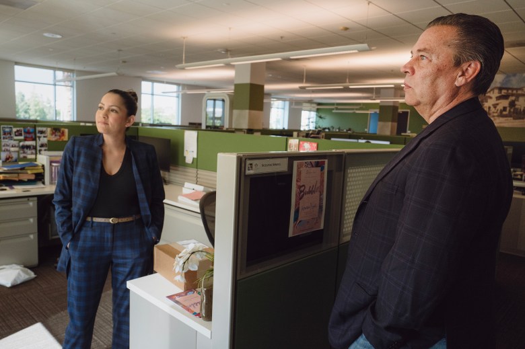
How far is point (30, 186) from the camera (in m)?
3.670
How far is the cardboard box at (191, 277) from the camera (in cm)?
161.6
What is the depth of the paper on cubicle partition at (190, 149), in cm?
378.9
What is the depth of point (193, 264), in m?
1.434
